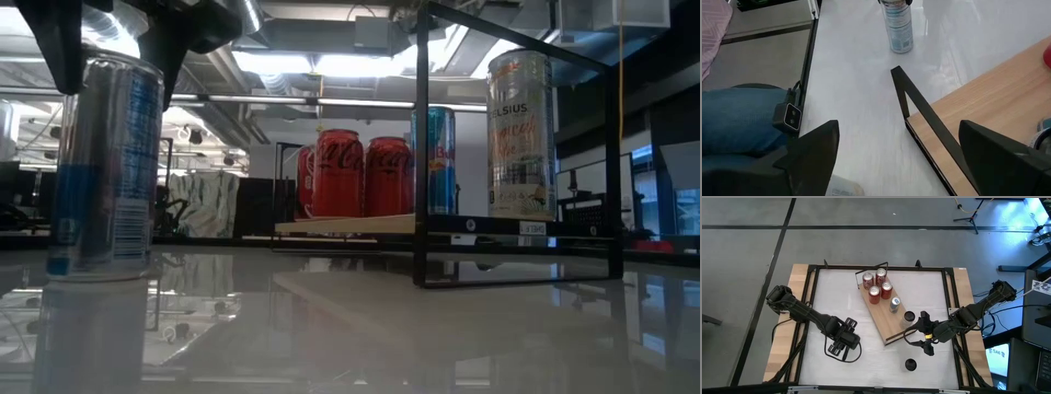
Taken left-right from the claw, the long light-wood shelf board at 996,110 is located 16.0 centimetres to the right.
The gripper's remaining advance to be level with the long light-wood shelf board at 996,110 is 18.3 centimetres.
